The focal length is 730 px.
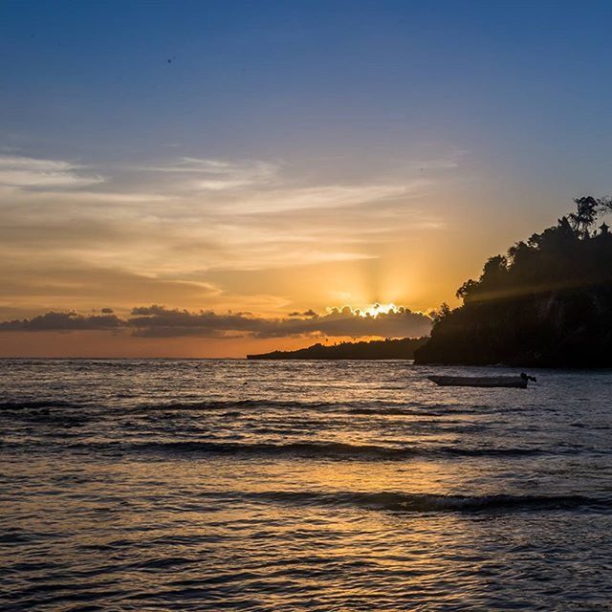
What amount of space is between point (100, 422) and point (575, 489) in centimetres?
3023

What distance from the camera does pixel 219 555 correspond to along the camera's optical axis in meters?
13.6

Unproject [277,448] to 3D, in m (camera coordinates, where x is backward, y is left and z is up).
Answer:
(-31.17, 1.21, -6.13)

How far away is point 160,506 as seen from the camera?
18.0 m

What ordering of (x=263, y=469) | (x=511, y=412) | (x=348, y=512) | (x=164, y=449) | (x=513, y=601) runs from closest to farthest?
(x=513, y=601) → (x=348, y=512) → (x=263, y=469) → (x=164, y=449) → (x=511, y=412)

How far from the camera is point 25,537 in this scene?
14.6 meters

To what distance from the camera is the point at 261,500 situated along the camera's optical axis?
19.1m

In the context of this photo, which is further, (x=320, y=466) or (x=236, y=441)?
(x=236, y=441)

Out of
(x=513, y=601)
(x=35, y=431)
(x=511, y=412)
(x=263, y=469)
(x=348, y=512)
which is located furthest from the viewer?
(x=511, y=412)

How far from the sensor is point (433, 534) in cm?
1544

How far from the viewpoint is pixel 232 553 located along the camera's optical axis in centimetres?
1374

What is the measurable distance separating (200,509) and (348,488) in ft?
16.9

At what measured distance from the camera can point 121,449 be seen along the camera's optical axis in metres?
30.0

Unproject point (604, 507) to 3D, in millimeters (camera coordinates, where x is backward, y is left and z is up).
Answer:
(-17969, -7390, -4978)

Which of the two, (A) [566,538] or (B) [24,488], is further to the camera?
(B) [24,488]

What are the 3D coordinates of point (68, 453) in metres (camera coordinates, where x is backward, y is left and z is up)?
(-28.30, 9.25, -5.75)

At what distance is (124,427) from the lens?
40156 millimetres

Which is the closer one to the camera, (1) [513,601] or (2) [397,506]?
(1) [513,601]

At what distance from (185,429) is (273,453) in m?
11.3

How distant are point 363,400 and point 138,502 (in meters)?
51.1

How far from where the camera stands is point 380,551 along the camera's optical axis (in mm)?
13906

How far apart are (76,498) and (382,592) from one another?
10.2 meters

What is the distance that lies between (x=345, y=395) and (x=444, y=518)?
60679 millimetres
